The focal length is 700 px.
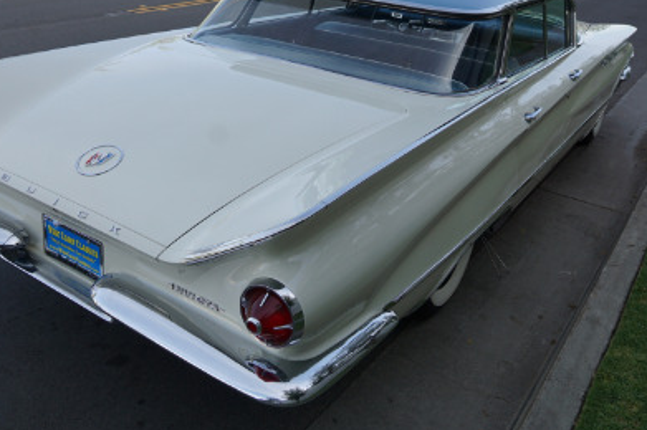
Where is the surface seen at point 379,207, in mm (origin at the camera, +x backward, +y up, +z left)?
(-2601, 28, -208)

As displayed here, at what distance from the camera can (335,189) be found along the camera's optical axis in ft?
7.89

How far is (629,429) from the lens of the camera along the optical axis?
292cm

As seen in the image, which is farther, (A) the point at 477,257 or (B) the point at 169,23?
(B) the point at 169,23

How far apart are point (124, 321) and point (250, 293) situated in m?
0.52

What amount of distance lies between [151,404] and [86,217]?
2.98ft

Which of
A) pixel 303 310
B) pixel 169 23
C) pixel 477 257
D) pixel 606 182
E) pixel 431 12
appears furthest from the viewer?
pixel 169 23

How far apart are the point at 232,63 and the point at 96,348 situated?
5.09ft

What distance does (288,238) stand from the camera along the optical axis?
2.28 m

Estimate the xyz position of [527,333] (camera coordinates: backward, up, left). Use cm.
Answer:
(-365, -61, -105)

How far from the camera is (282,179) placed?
8.05 ft

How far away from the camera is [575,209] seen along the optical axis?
16.9 ft

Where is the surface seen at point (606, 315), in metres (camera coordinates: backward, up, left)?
(-3.75, -0.53, -1.50)

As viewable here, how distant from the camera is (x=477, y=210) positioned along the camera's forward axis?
3.26m

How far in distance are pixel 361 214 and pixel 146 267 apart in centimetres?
80

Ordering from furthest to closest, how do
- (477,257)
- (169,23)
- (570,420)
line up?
(169,23) → (477,257) → (570,420)

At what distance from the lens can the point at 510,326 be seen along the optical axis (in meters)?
3.69

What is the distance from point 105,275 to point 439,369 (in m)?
1.62

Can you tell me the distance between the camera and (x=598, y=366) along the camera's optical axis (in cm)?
333

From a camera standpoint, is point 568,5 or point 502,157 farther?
point 568,5

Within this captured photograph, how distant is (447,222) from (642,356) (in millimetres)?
1256

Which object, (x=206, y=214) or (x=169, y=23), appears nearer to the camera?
(x=206, y=214)

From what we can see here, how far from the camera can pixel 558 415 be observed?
299cm
